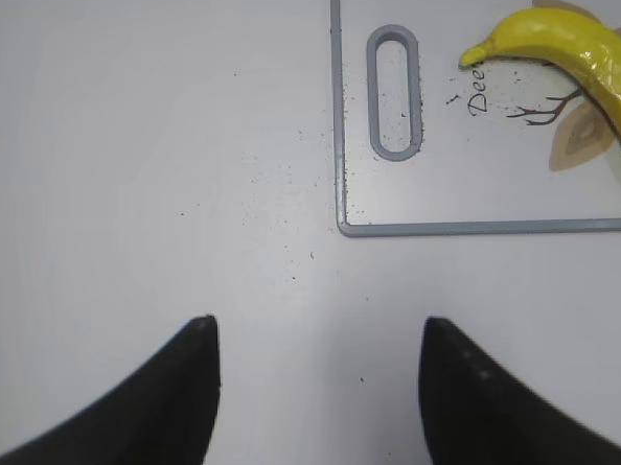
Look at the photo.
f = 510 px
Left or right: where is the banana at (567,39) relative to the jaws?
right
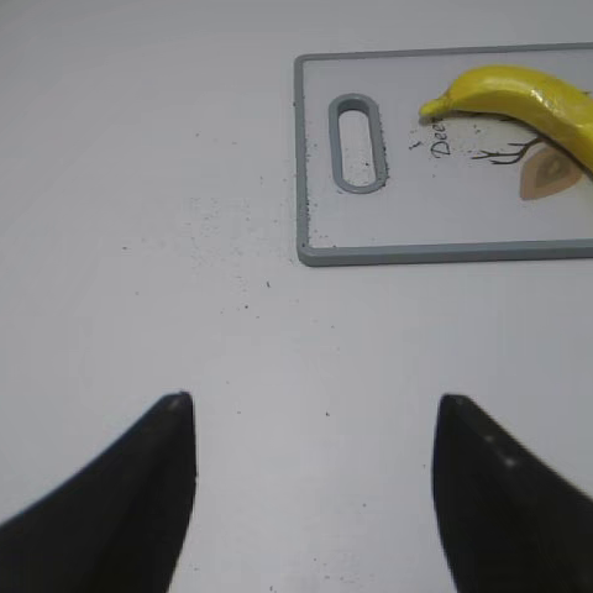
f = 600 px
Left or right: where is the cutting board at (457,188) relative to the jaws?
right
